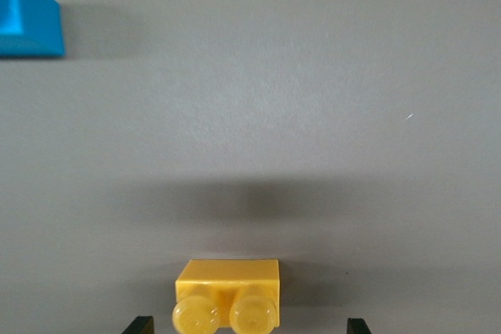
- For the yellow block @ [233, 294], the stationary target, which direction must the blue brick @ [30, 24] be moved horizontally in the image?
- Right
- vertically in the picture, does the blue brick @ [30, 24] go down or up to reach the yellow block @ [233, 294]?
- Down
